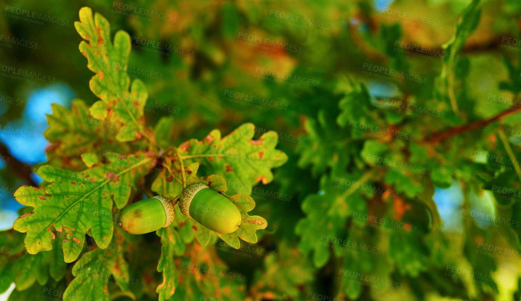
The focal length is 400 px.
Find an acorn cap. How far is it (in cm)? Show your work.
Location: (189, 196)
Endpoints: (180, 211), (198, 183)
Span in the image = √((198 - 180)² + (211 - 183)²) = 33 px
Real span ≈ 1.4 cm
Distance = focal length × real span / span in the image = 400 × 1.4 / 33 = 17.0 cm
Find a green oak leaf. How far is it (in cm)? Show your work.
Location: (78, 203)
Endpoints: (19, 231), (153, 159)
Span in the image = √((153 - 19)² + (231 - 159)²) = 152 px
Real span ≈ 6.6 cm
Distance = focal length × real span / span in the image = 400 × 6.6 / 152 = 17.4 cm
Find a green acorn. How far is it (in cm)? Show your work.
Location: (210, 208)
Endpoints: (182, 192), (240, 226)
Span in the image = √((240 - 182)² + (226 - 192)²) = 67 px
Real span ≈ 2.7 cm
Distance = focal length × real span / span in the image = 400 × 2.7 / 67 = 16.1 cm
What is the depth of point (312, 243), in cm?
24.6
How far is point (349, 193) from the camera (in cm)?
25.4
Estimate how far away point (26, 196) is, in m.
0.16
